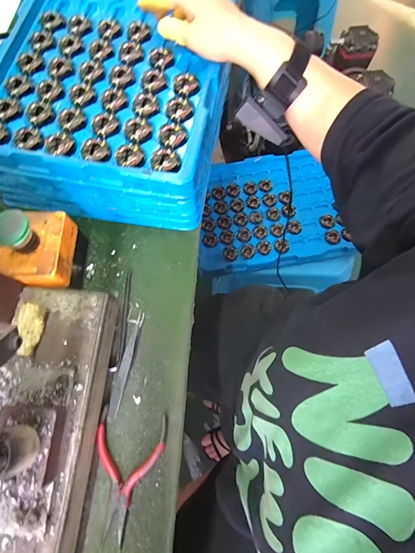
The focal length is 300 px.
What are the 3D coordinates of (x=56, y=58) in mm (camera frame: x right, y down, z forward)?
(-188, -270, 381)

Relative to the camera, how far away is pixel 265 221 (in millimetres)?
694

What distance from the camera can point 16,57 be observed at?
381 mm

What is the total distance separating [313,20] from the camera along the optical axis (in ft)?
3.89

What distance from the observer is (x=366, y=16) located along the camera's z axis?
5.284 feet

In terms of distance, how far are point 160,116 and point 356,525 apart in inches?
15.96

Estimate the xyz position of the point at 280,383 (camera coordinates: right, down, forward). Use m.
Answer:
(0.061, 0.090, 0.255)

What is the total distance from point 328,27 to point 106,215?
4.332 ft

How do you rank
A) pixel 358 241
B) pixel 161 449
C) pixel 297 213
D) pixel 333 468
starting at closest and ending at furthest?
pixel 333 468 → pixel 161 449 → pixel 358 241 → pixel 297 213

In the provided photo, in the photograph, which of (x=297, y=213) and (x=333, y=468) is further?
(x=297, y=213)

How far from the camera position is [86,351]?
0.983 feet

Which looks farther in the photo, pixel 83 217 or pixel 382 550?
pixel 83 217

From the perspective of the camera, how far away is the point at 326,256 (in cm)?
66.7

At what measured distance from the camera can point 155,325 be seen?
0.36m

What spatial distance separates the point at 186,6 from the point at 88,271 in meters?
0.32

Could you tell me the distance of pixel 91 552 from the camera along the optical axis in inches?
11.16

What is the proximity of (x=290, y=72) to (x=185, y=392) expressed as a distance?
0.36 m

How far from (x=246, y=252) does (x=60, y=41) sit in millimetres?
463

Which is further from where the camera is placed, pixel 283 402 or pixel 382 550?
pixel 283 402

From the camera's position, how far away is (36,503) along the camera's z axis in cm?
24.5

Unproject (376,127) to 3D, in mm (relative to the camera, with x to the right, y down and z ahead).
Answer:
(172, -151, 318)

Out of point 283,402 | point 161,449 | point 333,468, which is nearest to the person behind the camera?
point 333,468

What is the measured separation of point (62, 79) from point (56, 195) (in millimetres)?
143
